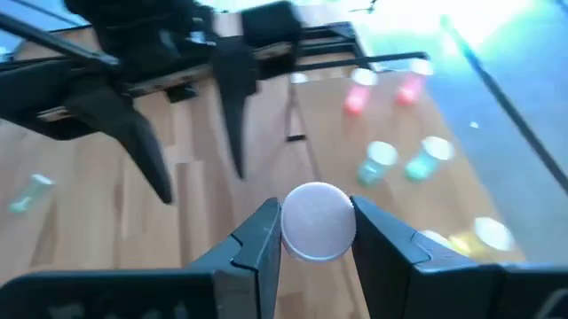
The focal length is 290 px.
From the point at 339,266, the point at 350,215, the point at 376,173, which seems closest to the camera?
the point at 350,215

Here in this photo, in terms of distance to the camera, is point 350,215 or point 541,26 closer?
point 350,215

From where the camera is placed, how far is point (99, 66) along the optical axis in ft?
0.558

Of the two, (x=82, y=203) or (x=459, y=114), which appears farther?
(x=459, y=114)

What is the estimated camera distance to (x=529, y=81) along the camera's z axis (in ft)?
6.036

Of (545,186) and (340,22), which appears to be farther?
(545,186)

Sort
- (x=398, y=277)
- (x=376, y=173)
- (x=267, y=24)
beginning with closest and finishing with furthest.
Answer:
(x=398, y=277) < (x=267, y=24) < (x=376, y=173)

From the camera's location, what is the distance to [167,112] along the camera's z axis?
1.827 feet

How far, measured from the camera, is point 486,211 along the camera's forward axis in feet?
1.113

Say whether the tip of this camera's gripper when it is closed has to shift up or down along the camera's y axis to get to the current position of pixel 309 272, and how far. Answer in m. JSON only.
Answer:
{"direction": "down", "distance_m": 0.152}

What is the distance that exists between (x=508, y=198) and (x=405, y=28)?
1.315 meters

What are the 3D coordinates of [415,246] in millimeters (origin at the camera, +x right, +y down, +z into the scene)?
(30, 21, 68)

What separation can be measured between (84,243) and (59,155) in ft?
0.579

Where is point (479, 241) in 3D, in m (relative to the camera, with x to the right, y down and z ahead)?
(0.175, 0.076, 0.262)

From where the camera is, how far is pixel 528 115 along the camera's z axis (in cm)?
170.3

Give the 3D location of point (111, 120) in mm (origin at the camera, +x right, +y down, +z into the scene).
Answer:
(-109, -24, 174)

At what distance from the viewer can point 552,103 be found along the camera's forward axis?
175.9 cm

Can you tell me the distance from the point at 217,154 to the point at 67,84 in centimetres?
35.1

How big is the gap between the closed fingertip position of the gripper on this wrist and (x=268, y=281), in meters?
0.043

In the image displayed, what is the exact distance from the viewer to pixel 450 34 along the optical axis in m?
2.036

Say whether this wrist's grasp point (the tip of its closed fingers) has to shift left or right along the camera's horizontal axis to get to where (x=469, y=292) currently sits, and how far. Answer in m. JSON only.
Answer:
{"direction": "right", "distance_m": 0.018}

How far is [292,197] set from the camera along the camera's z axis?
0.319 feet

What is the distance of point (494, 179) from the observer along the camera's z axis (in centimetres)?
147.9

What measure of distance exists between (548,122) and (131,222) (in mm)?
2185

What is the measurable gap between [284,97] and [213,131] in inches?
6.35

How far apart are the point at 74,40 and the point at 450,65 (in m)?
2.018

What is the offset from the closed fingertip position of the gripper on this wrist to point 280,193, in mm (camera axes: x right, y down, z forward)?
(-25, 40, 382)
